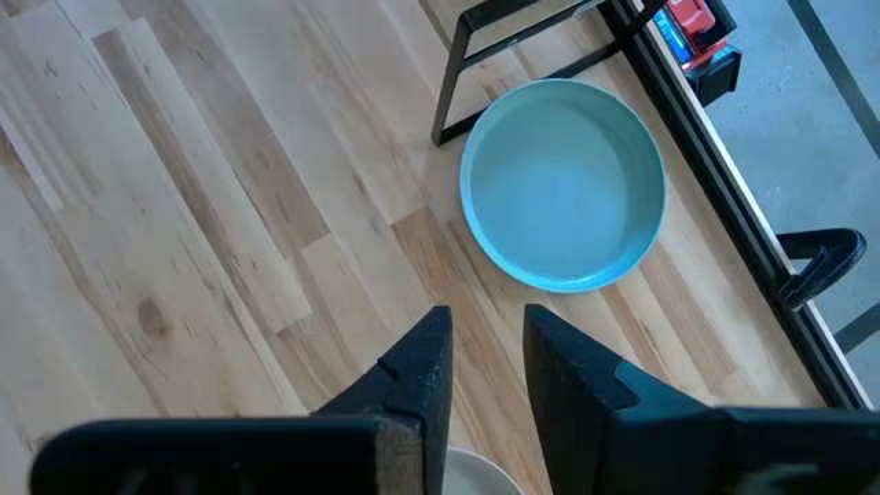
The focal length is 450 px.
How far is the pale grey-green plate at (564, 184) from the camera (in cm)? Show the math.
True size ≈ 18.7 cm
Opposite edges: (563, 79), (563, 292)
Size in the image = 292 - 79 = 213 px
Depth = focal length · true size / size in the image = 450 · 18.7 / 213 = 39.5 cm
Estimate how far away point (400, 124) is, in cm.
38.7
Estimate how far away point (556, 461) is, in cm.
8.2
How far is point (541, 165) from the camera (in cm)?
40.1
